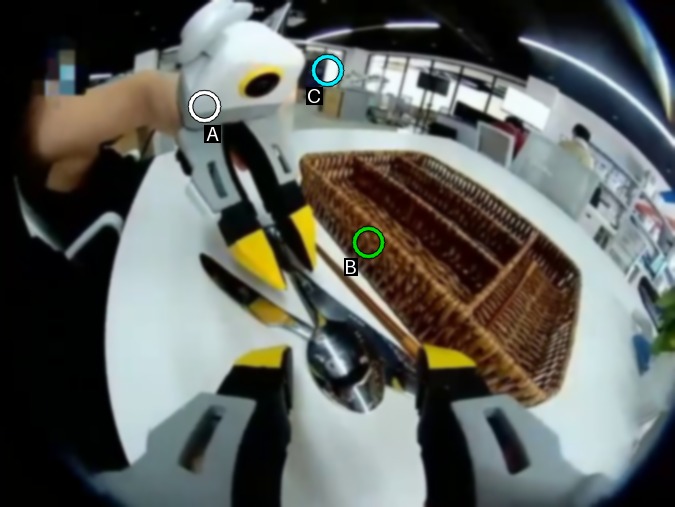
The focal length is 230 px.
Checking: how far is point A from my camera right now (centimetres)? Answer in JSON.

{"result_cm": 9.1}

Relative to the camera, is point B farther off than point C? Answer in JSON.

{"result": false}

